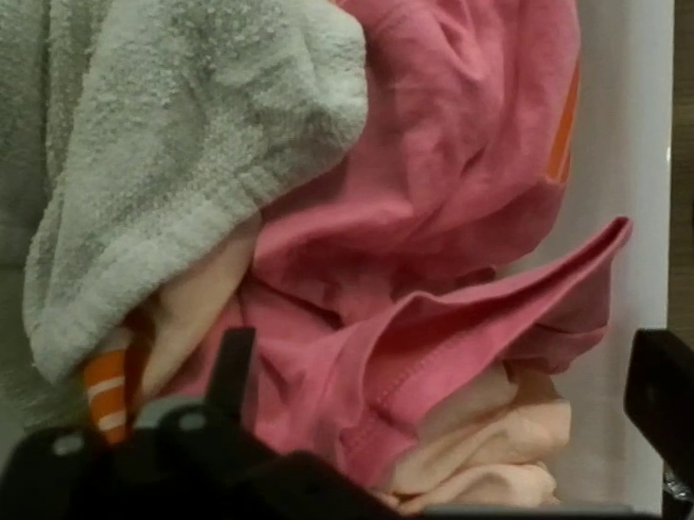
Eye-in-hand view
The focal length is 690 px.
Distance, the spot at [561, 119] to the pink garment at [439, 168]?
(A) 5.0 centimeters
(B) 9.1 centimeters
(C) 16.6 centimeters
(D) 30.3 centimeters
(A) 5.0 centimeters
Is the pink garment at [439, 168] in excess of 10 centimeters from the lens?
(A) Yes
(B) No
(A) Yes
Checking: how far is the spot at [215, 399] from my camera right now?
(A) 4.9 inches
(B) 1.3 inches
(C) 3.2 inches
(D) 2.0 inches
(A) 4.9 inches
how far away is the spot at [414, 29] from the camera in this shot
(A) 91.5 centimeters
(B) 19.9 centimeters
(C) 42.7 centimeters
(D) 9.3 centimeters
(B) 19.9 centimeters
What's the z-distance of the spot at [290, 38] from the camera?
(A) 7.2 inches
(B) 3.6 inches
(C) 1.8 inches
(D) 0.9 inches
(A) 7.2 inches
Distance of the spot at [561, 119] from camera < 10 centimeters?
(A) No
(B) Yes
(A) No
